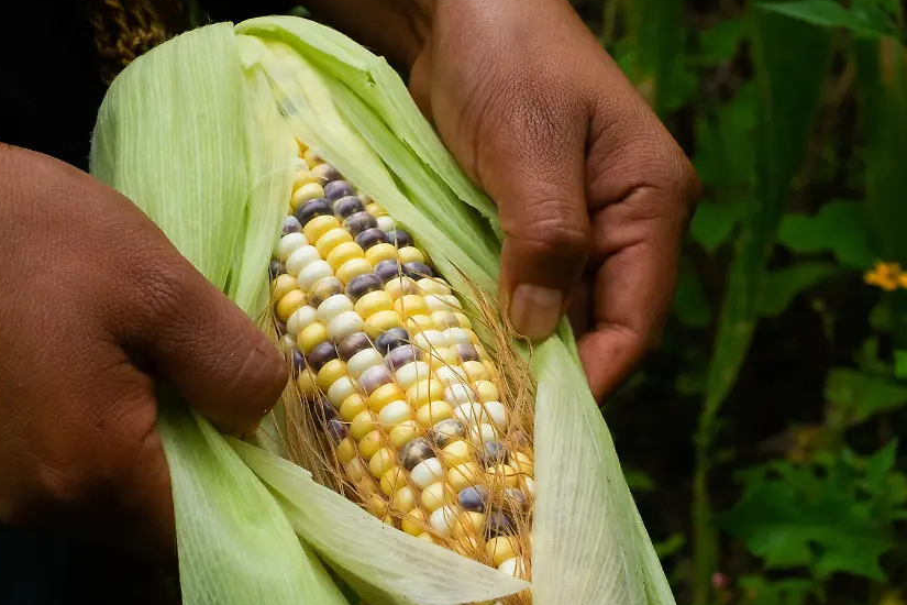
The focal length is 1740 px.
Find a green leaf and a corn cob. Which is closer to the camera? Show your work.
Green leaf: at (834, 17), depth ≈ 62.1 cm
Corn cob: at (404, 385), depth ≈ 47.5 cm
Comparison: 47.5 < 62.1
Closer: corn cob
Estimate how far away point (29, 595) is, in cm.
54.3
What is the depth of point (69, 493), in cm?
43.6
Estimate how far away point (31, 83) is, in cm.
52.4
